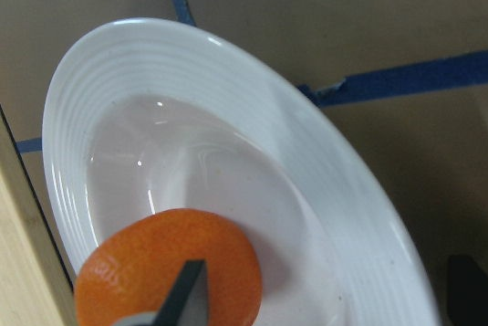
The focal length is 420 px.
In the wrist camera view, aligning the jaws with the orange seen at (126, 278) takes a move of 0.074 m left and 0.002 m down.
